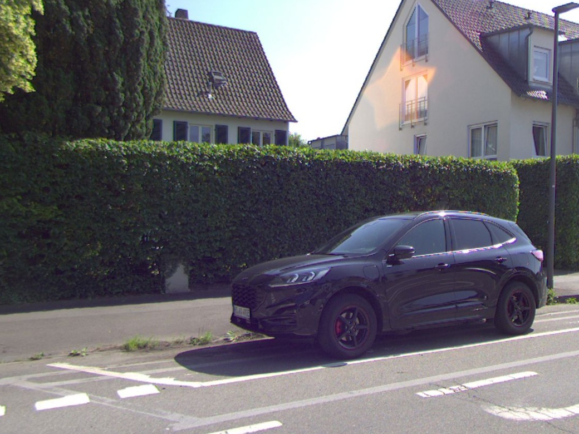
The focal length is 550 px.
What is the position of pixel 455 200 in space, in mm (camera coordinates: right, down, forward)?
(4029, -400, 13039)

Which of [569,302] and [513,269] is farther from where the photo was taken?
[569,302]

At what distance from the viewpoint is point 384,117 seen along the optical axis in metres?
28.4

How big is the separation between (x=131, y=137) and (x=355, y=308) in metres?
6.14

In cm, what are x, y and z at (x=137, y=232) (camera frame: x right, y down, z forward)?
(-276, 27, 1021)

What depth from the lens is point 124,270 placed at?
10081 millimetres

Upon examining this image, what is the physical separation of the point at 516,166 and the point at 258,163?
31.7ft

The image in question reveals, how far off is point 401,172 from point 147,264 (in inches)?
230

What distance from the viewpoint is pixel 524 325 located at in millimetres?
7412

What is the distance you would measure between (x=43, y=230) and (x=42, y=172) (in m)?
1.95

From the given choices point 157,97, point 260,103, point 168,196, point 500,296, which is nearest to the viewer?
point 500,296

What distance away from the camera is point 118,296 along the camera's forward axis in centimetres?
967

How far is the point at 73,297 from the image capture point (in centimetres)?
947

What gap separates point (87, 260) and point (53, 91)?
274cm

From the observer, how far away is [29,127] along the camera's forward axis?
9.29 metres

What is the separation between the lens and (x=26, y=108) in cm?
921

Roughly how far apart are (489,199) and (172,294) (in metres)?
8.14

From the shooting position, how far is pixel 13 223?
9.03 meters

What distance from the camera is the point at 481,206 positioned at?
13556 millimetres

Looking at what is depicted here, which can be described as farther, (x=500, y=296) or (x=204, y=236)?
(x=204, y=236)

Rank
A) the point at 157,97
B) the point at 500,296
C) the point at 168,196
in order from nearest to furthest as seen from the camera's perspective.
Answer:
the point at 500,296, the point at 168,196, the point at 157,97

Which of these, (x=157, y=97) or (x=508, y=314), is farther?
(x=157, y=97)

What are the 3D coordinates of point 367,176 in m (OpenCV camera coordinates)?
(1.70, -0.86, 11.86)
